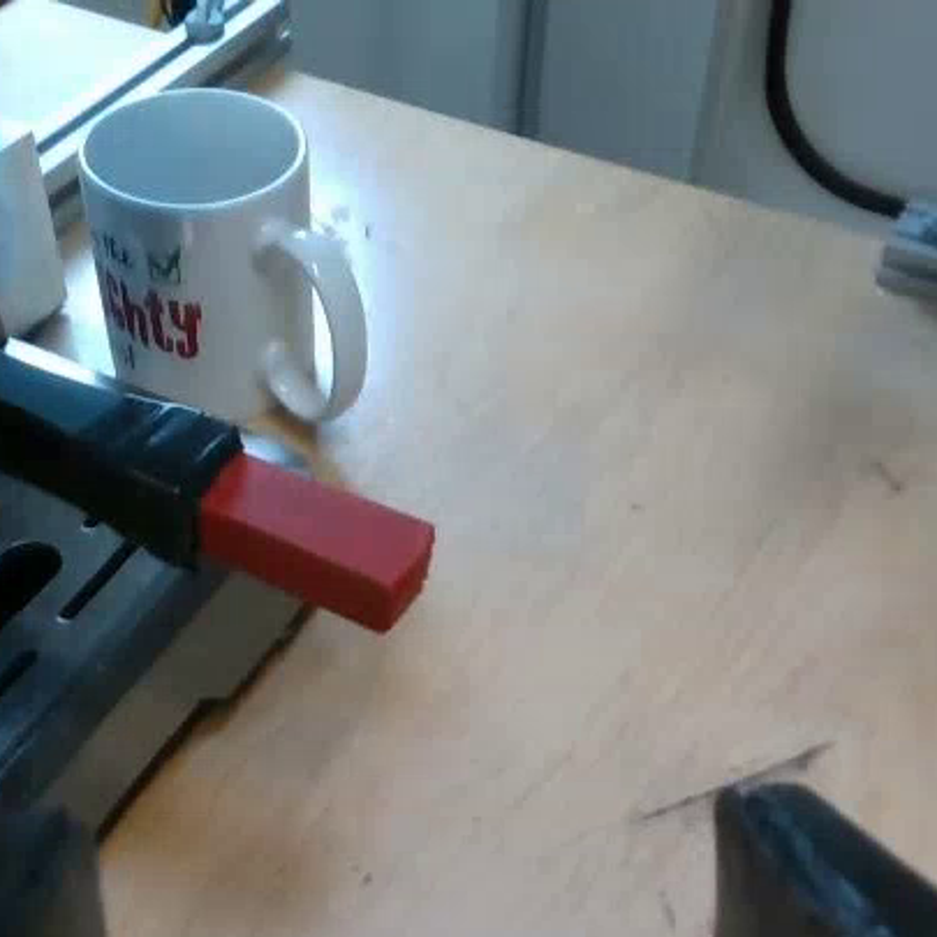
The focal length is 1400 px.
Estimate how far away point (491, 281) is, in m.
0.604
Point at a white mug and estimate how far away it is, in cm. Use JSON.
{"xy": [207, 253], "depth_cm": 48.3}
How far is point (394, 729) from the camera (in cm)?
43.9
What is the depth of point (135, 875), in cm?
40.2
